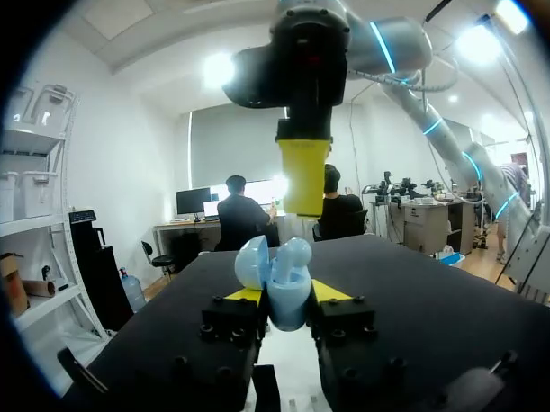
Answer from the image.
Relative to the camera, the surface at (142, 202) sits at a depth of 1.93 m.
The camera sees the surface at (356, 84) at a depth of 2.18 m.
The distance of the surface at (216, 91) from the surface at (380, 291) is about 2.79 m.
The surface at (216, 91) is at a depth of 2.20 m.
